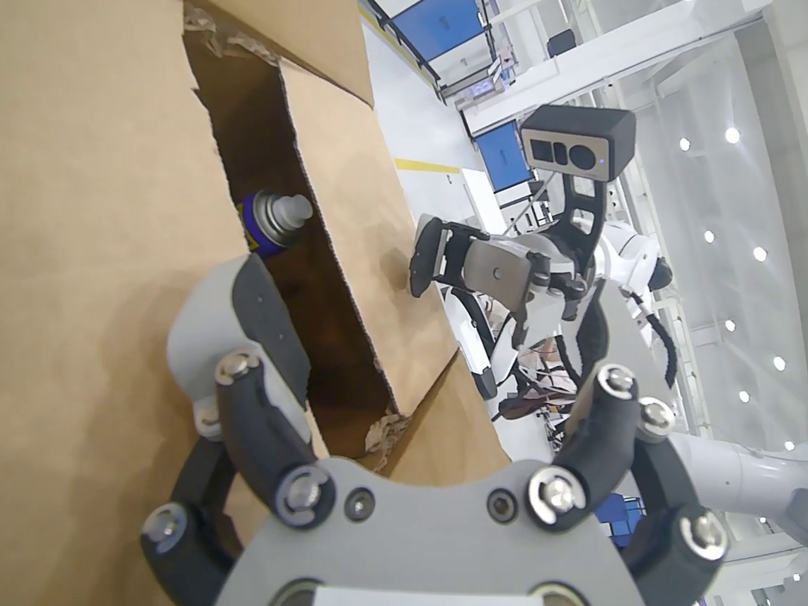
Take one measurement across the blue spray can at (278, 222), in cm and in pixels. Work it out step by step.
Actual span ≈ 3.8 cm
Endpoints: (268, 192), (287, 247)
Span in pixels = √((287 - 268)² + (247 - 192)²) = 58 px
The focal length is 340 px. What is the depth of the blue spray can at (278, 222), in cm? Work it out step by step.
Depth = focal length · actual span / span in pixels = 340 · 3.8 / 58 = 22.3 cm
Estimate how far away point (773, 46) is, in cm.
344.7
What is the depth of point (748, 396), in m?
5.464
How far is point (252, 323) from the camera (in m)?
0.090
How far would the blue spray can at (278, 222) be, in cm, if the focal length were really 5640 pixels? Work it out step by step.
Depth = focal length · actual span / span in pixels = 5640 · 3.8 / 58 = 369.5 cm
